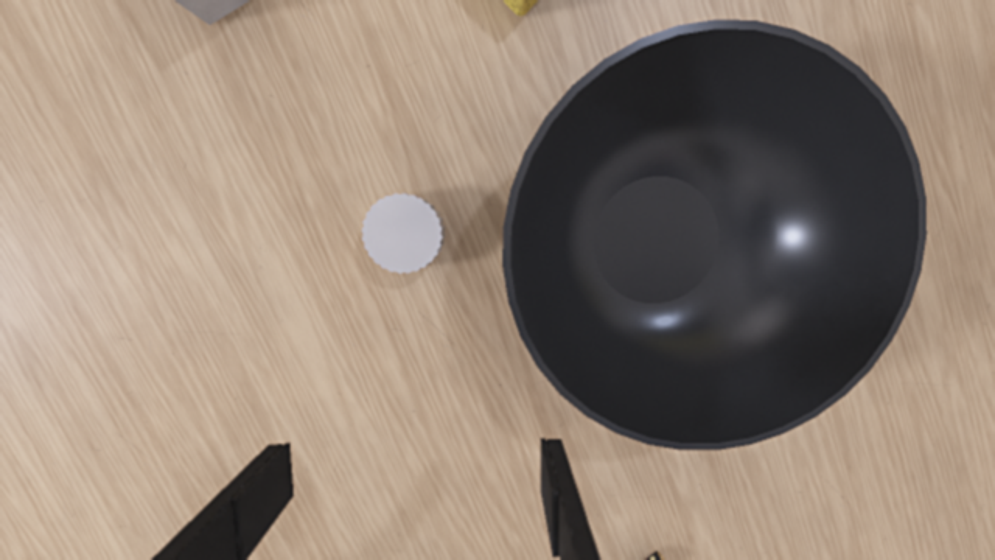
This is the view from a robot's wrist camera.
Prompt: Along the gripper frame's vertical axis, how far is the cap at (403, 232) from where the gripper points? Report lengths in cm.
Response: Offset is 7 centimetres up.

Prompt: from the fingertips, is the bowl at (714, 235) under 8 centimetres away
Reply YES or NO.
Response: NO

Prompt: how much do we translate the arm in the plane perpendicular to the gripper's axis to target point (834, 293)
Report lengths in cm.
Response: I'd say 17 centimetres right and 4 centimetres up.

